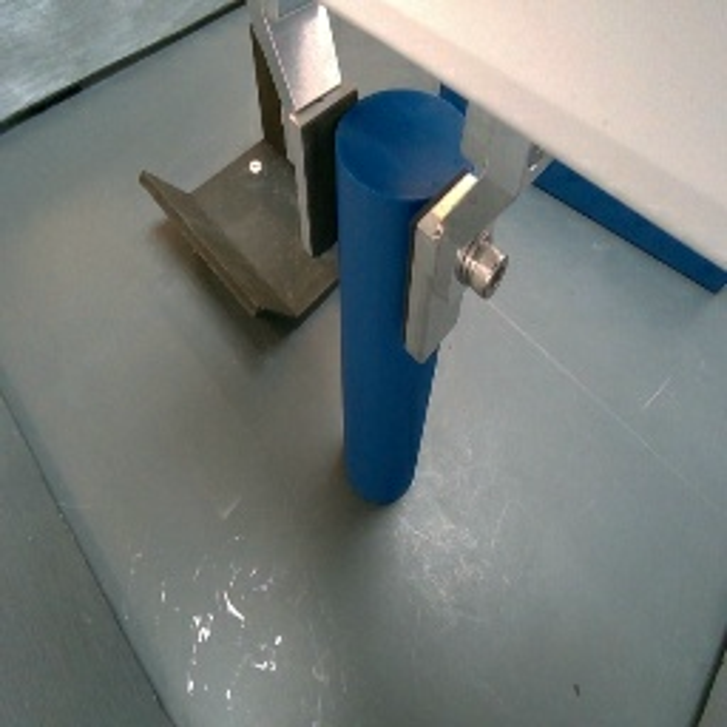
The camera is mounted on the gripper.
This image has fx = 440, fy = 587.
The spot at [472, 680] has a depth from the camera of 20.4 centimeters.
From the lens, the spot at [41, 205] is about 32.2 centimeters away.
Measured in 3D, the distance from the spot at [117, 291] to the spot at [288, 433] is 14.1 centimeters.
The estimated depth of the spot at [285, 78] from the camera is 12.0 centimeters.
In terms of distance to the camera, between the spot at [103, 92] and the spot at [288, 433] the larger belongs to the spot at [103, 92].
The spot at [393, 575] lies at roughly 22.2 centimeters from the camera.
